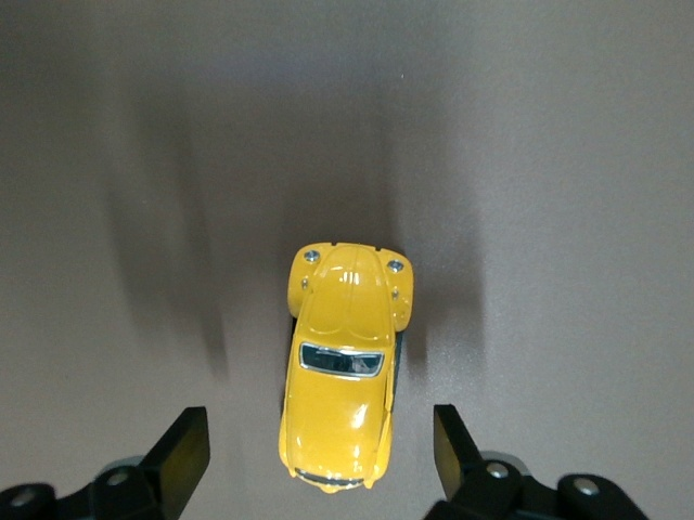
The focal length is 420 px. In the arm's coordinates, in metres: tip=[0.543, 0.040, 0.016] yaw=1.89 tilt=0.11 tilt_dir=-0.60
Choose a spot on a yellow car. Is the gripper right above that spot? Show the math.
Yellow car: at (350, 291)
Spot straight below the gripper: (322, 414)
Gap right in the picture ≈ 0.014 m
Gap up in the picture ≈ 0.054 m
Picture right, in the arm's axes = (cos(yaw), sin(yaw)) = (cos(1.89), sin(1.89)) = (-0.314, 0.949)
Picture up, in the arm's axes = (-sin(yaw), cos(yaw)) = (-0.949, -0.314)
Move = gap right × picture right + gap up × picture up = 0.014 × (-0.314, 0.949) + 0.054 × (-0.949, -0.314) = (-0.056, -0.004) m
Goal = tip + move = (0.543, 0.040) + (-0.056, -0.004) = (0.487, 0.036) m
Distance to move = √((-0.056)² + (-0.004)²) = 0.056 m
Lined up (within 0.02 m)? 0.056 ≥ 0.02, so no
